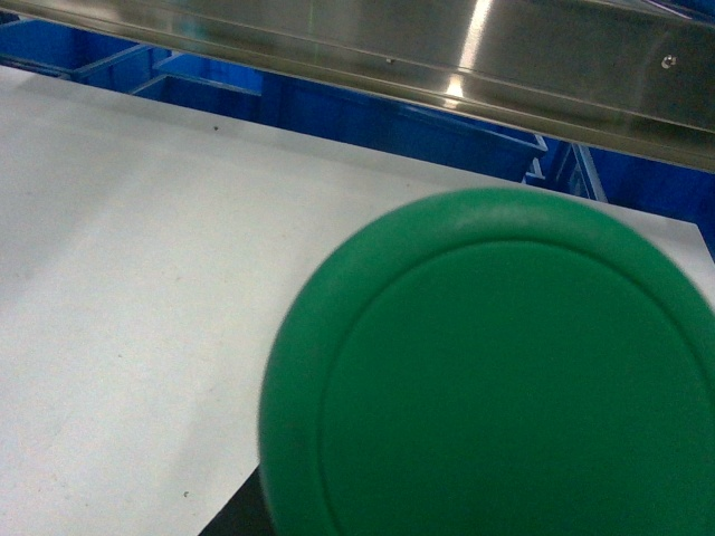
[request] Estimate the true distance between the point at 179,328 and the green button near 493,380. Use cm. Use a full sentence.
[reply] The distance from the point at 179,328 to the green button near 493,380 is 28.1 cm.
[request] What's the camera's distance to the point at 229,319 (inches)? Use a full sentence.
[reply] The depth of the point at 229,319 is 12.4 in.
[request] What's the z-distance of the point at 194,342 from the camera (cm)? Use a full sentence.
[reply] The point at 194,342 sits 29.9 cm from the camera.
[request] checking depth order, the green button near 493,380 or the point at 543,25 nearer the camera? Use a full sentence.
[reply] Comparing how far the green button near 493,380 and the point at 543,25 are from the camera, the nearer is the green button near 493,380.
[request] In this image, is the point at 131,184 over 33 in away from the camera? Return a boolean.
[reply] False
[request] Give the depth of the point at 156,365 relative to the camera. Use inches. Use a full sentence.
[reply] In this image, the depth of the point at 156,365 is roughly 11.2 in.
